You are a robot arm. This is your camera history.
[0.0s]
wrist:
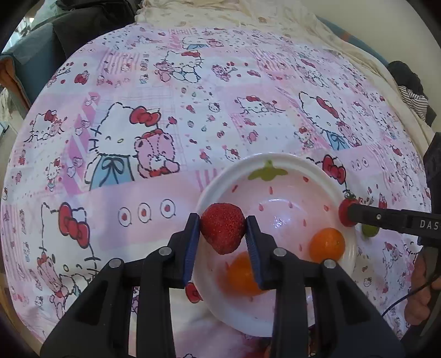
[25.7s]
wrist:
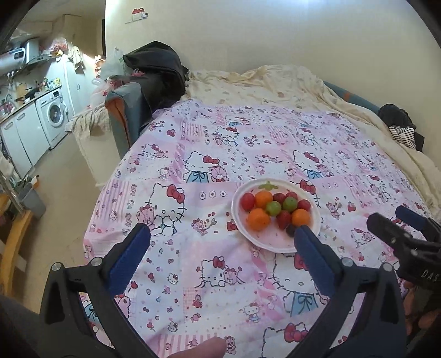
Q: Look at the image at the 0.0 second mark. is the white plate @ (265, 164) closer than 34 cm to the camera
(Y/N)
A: Y
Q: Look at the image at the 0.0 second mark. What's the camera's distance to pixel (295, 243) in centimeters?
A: From the lens, pixel (295, 243) is about 16.9 cm away.
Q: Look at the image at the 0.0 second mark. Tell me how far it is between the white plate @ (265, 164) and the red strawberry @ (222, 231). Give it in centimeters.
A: The white plate @ (265, 164) and the red strawberry @ (222, 231) sit about 10.6 cm from each other.
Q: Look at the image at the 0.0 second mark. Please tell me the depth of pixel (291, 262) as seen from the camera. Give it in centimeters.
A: Seen from the camera, pixel (291, 262) lies at a depth of 6.7 cm.
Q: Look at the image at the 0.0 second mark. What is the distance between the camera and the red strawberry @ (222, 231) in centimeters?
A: The camera is separated from the red strawberry @ (222, 231) by 10.3 cm.
